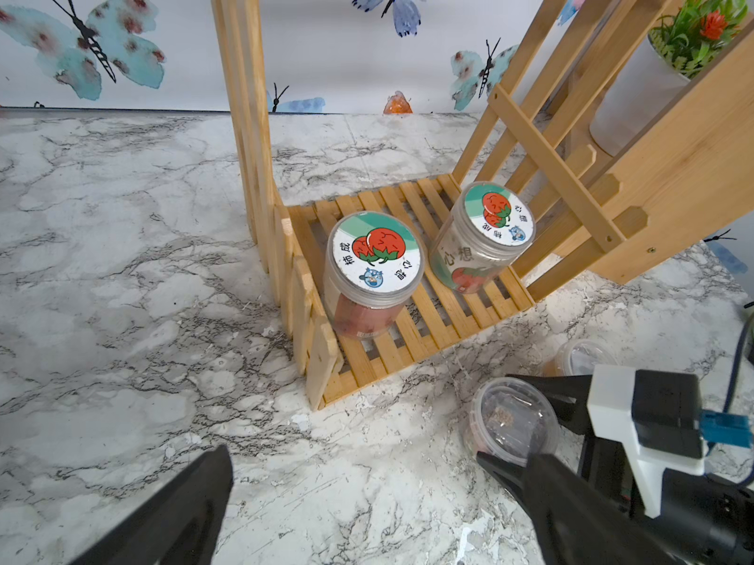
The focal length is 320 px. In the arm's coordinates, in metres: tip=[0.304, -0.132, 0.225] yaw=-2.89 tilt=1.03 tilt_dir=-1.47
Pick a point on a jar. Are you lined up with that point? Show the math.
Jar: pixel (373, 254)
Spot straight below the gripper: (319, 484)
Gap right in the picture ≈ 0.022 m
Gap up in the picture ≈ 0.150 m
Picture right, in the arm's axes = (cos(yaw), sin(yaw)) = (cos(-2.89), sin(-2.89)) = (-0.969, -0.249)
Picture up, in the arm's axes = (-sin(yaw), cos(yaw)) = (0.249, -0.969)
Move = gap right × picture right + gap up × picture up = 0.022 × (-0.969, -0.249) + 0.150 × (0.249, -0.969) = (0.016, -0.151) m
Target = tip + move = (0.304, -0.132) + (0.016, -0.151) = (0.320, -0.283) m
Distance to move = √(0.016² + (-0.151)²) = 0.152 m
Lined up (within 0.02 m)? 0.152 ≥ 0.02, so no
